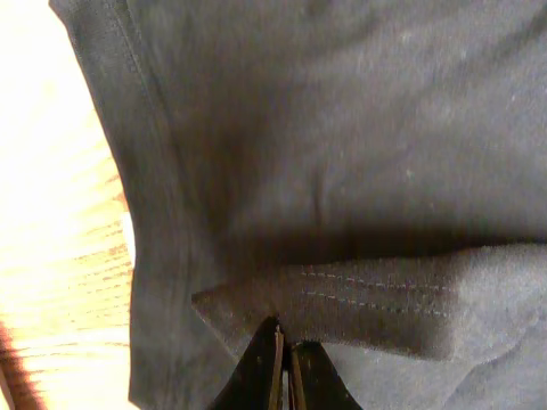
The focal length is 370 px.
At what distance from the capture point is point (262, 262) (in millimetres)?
177

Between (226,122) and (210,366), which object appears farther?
(210,366)

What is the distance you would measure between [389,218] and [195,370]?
4.92 inches

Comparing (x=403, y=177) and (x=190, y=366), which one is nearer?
(x=403, y=177)

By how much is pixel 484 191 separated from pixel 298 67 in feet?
0.337

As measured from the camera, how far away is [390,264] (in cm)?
17.4

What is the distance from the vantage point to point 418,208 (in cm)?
17.0

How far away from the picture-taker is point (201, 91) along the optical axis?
6.33 inches

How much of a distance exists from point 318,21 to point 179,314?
14.9 cm

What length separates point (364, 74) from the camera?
15.4 centimetres

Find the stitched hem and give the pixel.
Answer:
[380, 298]

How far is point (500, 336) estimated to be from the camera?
0.585 ft

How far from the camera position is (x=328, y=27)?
5.87 inches

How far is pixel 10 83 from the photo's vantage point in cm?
16.0

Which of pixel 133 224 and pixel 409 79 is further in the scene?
pixel 133 224

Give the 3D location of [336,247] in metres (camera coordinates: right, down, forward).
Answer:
(0.030, 0.020, 0.176)

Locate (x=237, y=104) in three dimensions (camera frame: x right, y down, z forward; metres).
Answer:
(-0.015, -0.044, 0.161)

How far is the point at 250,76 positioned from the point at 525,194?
0.451 ft
